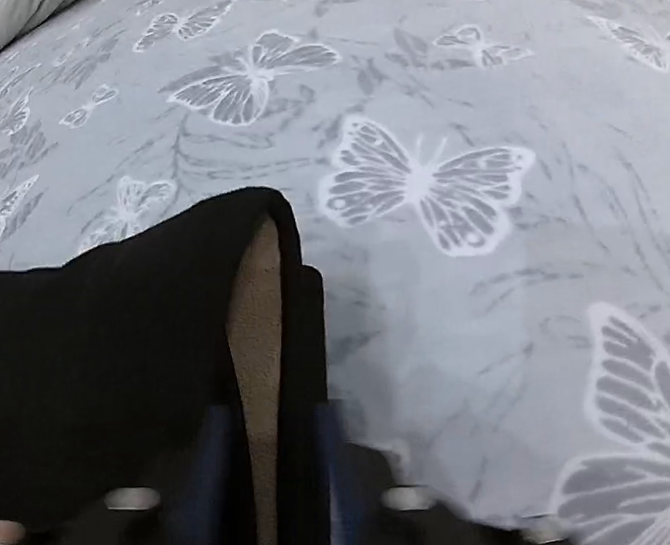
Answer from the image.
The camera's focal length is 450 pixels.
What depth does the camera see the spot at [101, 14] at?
Roughly 615 mm.
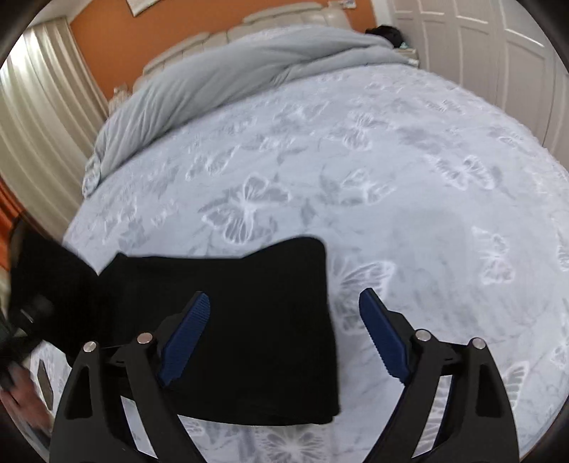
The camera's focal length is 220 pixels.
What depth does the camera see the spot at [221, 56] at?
Roughly 624 mm.
